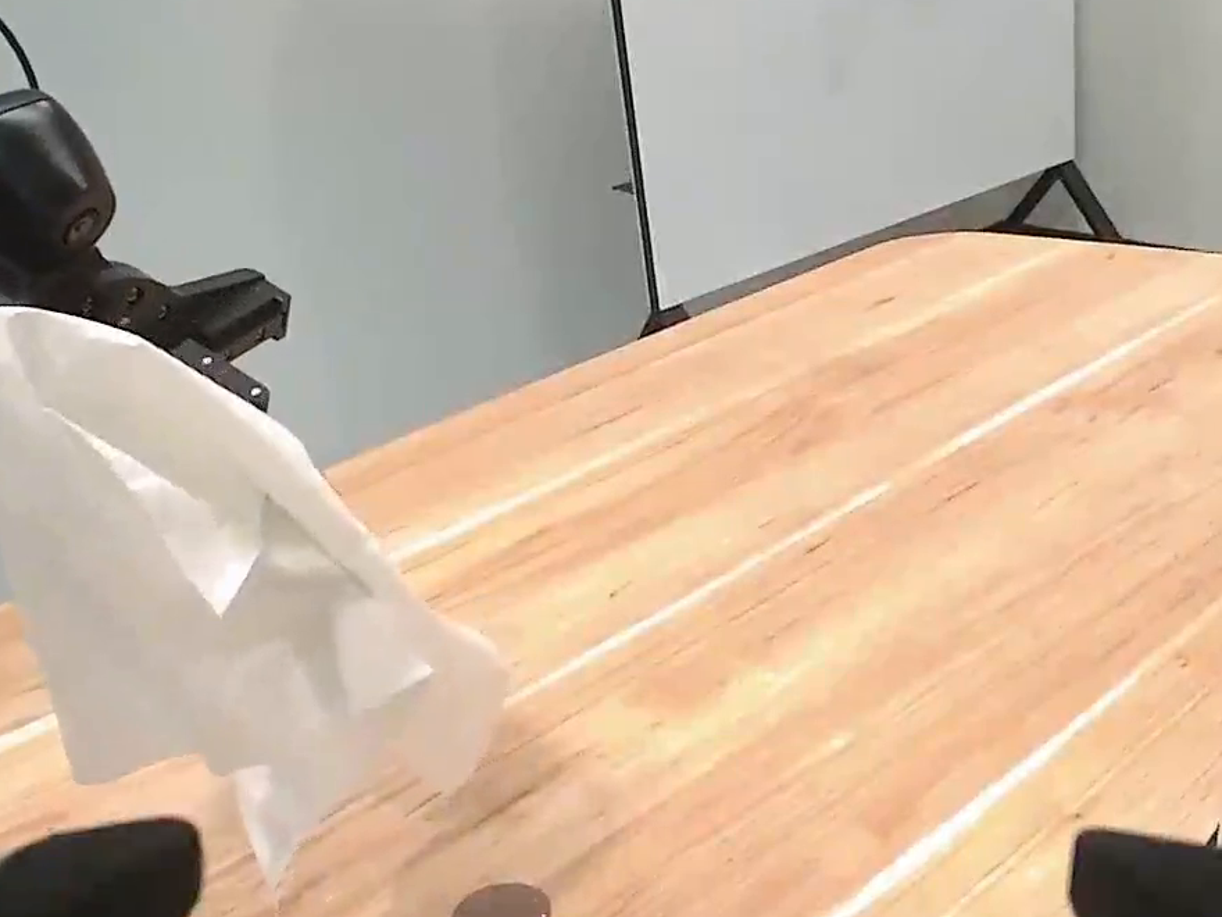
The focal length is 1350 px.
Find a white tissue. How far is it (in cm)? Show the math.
Pixel: (208, 603)
Edge pixels: (54, 709), (311, 464)
Apparent span = √((311 - 54)² + (709 - 464)²) = 355 px
Physical span ≈ 8.0 cm
Distance = focal length · physical span / apparent span = 1350 · 8.0 / 355 = 30.4 cm
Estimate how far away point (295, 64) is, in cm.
205.8
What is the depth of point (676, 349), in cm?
98.9
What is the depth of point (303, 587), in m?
0.32
